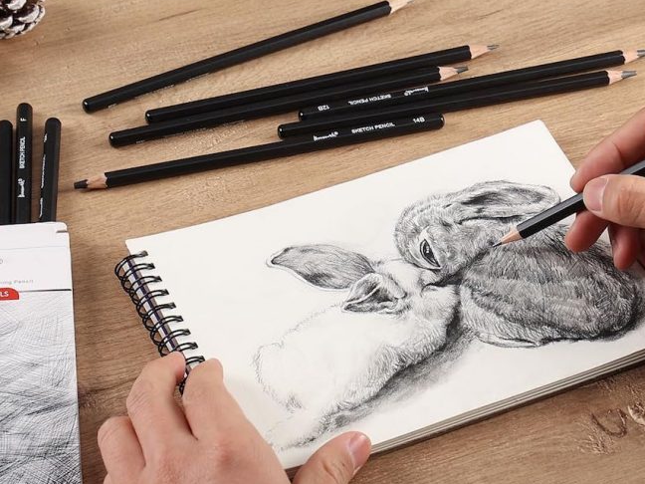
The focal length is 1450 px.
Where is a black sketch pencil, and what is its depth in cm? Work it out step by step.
Position in the image: (263, 152)
Edge pixels: (75, 185), (442, 120)
Size in the image = sqrt((442 - 75)^2 + (185 - 120)^2) = 373 px
Actual size ≈ 17.5 cm
Distance from the camera = focal length * actual size / size in the image = 1450 * 17.5 / 373 = 68.0 cm
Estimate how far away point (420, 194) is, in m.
0.66
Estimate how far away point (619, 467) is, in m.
0.59
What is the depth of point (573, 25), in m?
0.74
